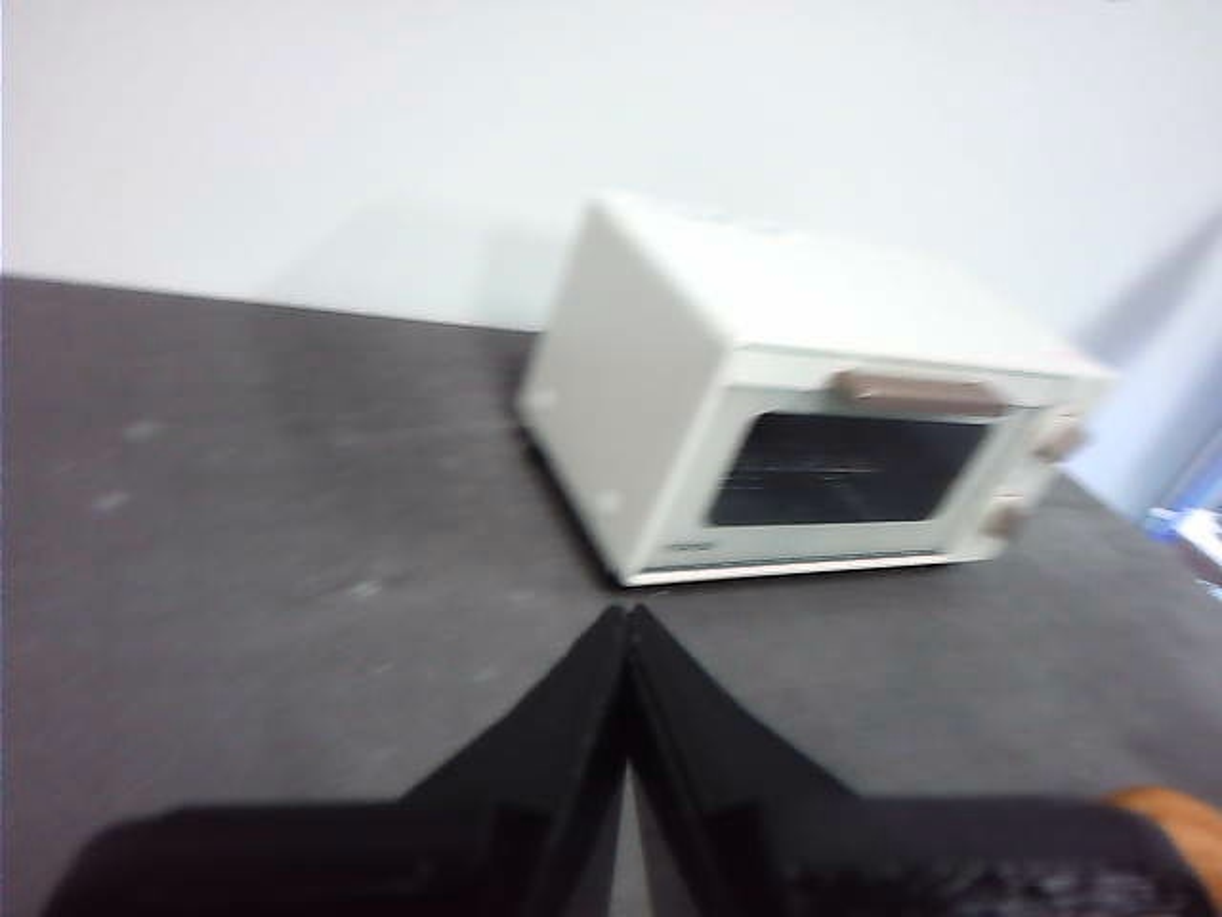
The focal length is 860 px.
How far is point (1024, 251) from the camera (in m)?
1.023
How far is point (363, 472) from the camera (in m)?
0.564
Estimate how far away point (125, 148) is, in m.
0.623
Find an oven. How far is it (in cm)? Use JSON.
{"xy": [800, 409], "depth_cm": 49.8}
